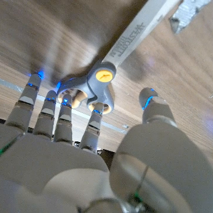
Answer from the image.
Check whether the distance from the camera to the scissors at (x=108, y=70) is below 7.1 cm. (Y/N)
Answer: N
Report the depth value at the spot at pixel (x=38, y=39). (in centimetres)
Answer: approx. 9.8 cm
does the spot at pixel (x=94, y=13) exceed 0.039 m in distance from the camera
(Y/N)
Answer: Y
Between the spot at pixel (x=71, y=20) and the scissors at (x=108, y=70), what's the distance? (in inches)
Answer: approx. 1.6 in
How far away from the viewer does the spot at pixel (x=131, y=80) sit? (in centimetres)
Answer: approx. 13.2 cm
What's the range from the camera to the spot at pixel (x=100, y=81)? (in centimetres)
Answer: approx. 11.4 cm
